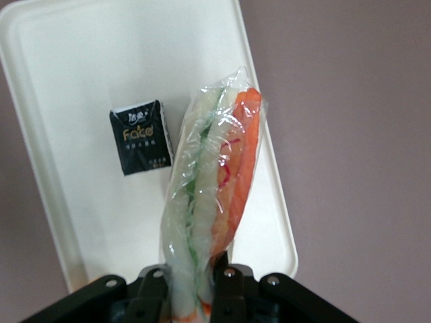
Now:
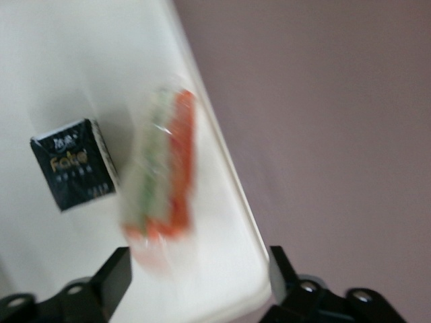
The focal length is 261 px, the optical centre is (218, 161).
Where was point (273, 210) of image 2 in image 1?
[305, 204]
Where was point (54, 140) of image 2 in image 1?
[129, 114]
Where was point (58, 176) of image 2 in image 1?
[128, 145]
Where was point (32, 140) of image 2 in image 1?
[111, 112]
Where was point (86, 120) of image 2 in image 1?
[156, 101]
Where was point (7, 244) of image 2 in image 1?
[76, 197]
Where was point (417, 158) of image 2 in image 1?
out of view
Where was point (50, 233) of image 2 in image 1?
[110, 194]
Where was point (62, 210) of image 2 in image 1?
[125, 174]
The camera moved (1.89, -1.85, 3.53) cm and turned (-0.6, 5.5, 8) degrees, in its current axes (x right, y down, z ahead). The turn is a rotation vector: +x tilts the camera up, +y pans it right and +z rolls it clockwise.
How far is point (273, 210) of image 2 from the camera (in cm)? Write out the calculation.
Same point in image 1: (305, 204)
Lens distortion: small
Corrected for the turn = (305, 204) rotated by (0.6, -5.5, -8) degrees = (283, 190)
Parallax in y = 190 - 210 = -20 px
Pixels from centre = 190 - 161 = 29 px
Depth = (focal length * move down - pixels from centre * move ahead) / parallax = (261 * (-1.85) - 29 * 3.53) / (-20) = (-482.85 - 102.37) / (-20) = -585.22 / (-20) = 29.3 cm
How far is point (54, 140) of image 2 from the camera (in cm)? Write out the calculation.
Same point in image 1: (129, 114)
Lens distortion: small
Corrected for the turn = (129, 114) rotated by (0.6, -5.5, -8) degrees = (94, 124)
Parallax in x = 94 - 54 = 40 px
Pixels from centre = 94 - 218 = -124 px
Depth = (focal length * move right - pixels from centre * move ahead) / parallax = (261 * 1.89 - (-124) * 3.53) / 40 = (493.29 - (-437.72)) / 40 = 931.01 / 40 = 23.3 cm
